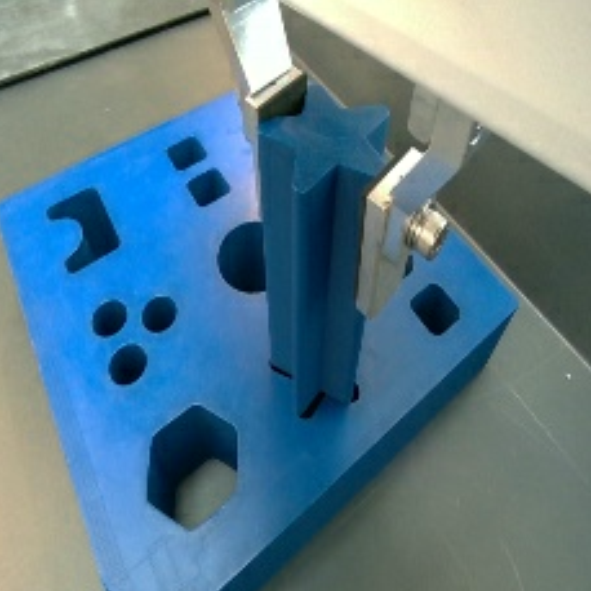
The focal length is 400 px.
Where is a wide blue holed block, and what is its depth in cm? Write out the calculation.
Position in the image: (138, 264)
Edge pixels: (38, 186), (345, 500)
Size in pixels = √((345 − 38)² + (500 − 186)²) = 439 px
Actual size ≈ 23.9 cm
Distance from the camera = focal length × actual size ÷ size in pixels = 400 × 23.9 ÷ 439 = 21.8 cm
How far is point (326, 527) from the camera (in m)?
0.217
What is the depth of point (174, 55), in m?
0.430
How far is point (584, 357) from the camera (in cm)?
27.3
